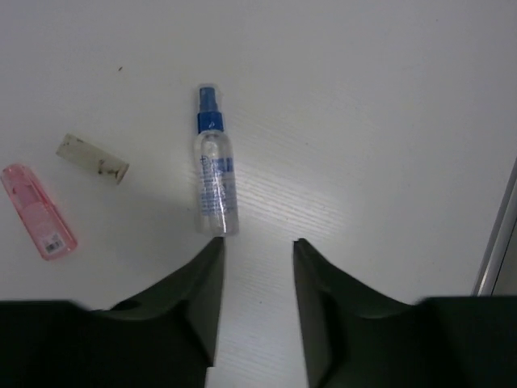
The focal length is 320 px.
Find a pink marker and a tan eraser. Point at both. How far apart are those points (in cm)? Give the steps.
Pink marker: pixel (39, 212), depth ≈ 25.7 cm
Tan eraser: pixel (93, 158), depth ≈ 26.5 cm
Offset across the image ≈ 6.1 cm
Depth offset = 26.5 - 25.7 = 0.8 cm
Straight-line distance = √(offset across the image² + depth offset²) = √(6.1² + 0.8²) = 6.2 cm
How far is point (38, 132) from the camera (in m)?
0.265
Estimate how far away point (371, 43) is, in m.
0.316
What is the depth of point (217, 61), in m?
0.290
